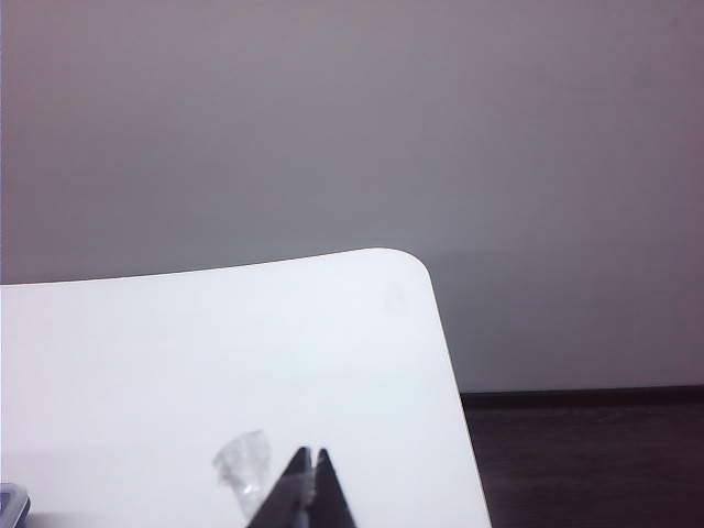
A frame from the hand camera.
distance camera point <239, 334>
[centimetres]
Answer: 41.4 centimetres
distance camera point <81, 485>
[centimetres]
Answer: 31.1 centimetres
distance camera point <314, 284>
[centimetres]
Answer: 46.2 centimetres
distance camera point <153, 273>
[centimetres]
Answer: 88.2 centimetres
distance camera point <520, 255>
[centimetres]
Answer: 88.2 centimetres
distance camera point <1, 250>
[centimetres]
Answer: 83.7 centimetres
